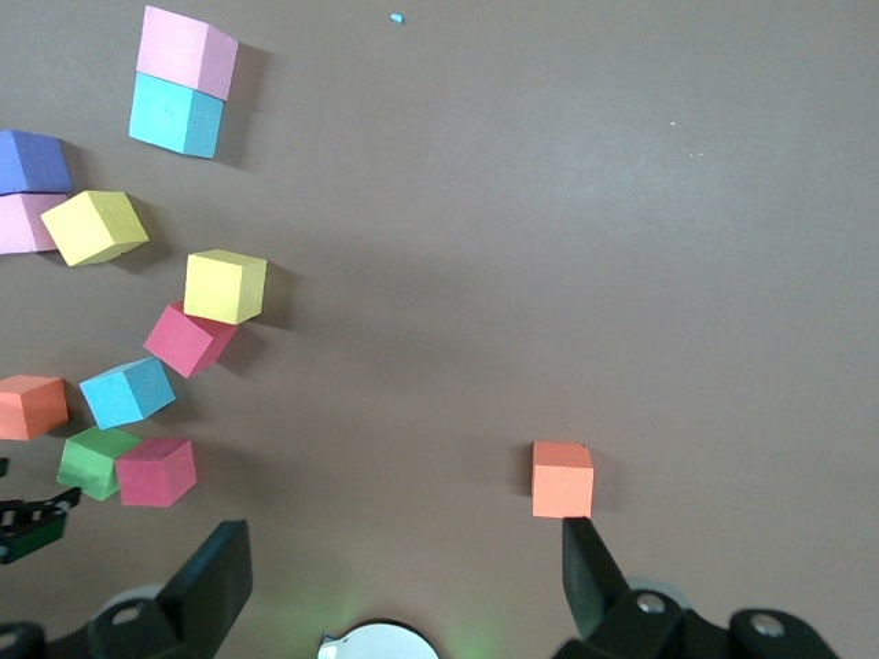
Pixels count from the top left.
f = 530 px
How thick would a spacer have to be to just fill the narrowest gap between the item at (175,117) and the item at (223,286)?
96 mm
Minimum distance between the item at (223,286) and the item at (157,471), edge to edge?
175 mm
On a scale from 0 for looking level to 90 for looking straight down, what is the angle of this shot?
75 deg
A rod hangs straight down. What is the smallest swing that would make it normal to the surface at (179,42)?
2 deg
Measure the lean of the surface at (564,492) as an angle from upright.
89 deg
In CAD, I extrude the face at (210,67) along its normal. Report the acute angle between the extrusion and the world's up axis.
90 deg
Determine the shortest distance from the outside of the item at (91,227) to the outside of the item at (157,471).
216 mm
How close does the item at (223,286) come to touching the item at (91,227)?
78 mm
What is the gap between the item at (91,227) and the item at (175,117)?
73 mm
